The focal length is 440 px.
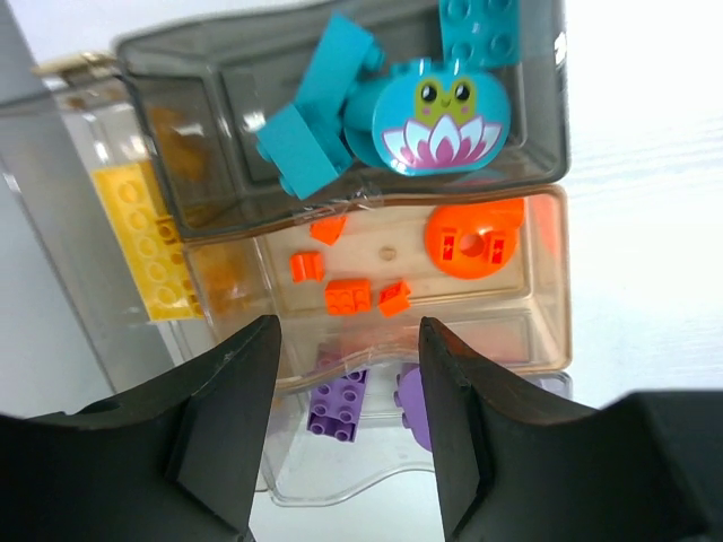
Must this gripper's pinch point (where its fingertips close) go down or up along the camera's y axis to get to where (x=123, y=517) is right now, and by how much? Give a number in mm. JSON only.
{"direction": "down", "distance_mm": 17}

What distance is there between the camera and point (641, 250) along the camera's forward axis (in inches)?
8.80

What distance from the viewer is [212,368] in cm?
9.7

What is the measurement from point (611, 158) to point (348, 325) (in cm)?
16.2

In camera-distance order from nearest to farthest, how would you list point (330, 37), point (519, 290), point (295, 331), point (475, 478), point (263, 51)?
point (475, 478), point (330, 37), point (263, 51), point (519, 290), point (295, 331)

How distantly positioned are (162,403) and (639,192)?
227 millimetres

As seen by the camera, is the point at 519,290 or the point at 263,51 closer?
the point at 263,51

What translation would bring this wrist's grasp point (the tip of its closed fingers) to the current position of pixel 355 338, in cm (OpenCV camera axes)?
(0.1, 1.8, 9.8)

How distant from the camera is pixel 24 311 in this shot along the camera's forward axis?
1.036 feet

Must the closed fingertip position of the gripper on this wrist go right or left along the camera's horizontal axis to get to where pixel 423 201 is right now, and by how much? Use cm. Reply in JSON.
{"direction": "right", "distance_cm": 3.0}

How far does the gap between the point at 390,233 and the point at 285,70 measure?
0.321ft

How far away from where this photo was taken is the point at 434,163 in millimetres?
177

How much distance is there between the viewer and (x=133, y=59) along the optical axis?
170 millimetres

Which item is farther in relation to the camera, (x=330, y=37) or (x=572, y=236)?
(x=572, y=236)

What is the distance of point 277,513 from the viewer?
0.355 metres

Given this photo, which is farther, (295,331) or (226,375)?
(295,331)

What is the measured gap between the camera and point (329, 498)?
0.285 metres

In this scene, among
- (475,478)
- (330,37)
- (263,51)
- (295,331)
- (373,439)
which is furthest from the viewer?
(373,439)

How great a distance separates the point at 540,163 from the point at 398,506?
0.884ft

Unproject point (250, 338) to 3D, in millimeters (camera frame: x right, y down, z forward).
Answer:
(-31, 17, 121)

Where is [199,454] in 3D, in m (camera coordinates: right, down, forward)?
(-0.030, 0.033, 0.081)

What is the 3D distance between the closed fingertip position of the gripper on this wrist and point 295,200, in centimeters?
6.9

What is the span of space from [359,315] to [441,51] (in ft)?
0.471

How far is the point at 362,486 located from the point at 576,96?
0.277 meters

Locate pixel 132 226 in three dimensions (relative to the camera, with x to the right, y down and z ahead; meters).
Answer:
(-0.133, -0.029, 0.252)

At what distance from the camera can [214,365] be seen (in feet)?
0.325

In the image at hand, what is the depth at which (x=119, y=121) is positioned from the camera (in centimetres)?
24.2
